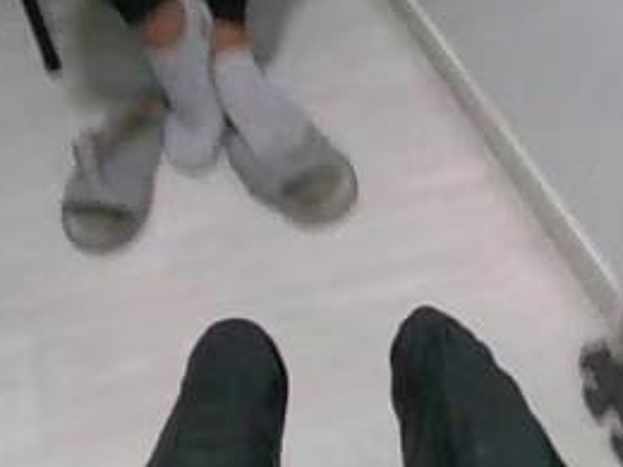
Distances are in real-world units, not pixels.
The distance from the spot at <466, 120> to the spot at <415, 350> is one hundred fourteen centimetres.
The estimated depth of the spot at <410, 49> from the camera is one hundred thirty-one centimetres.
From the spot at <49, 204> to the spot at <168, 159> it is sixteen centimetres.
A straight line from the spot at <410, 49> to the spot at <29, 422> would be sixty-nine centimetres long.
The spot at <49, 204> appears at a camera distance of one hundred twenty centimetres.
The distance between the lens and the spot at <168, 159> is one hundred twenty-two centimetres.
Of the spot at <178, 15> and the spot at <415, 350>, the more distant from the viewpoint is the spot at <178, 15>.
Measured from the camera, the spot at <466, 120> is one hundred twenty-one centimetres away.
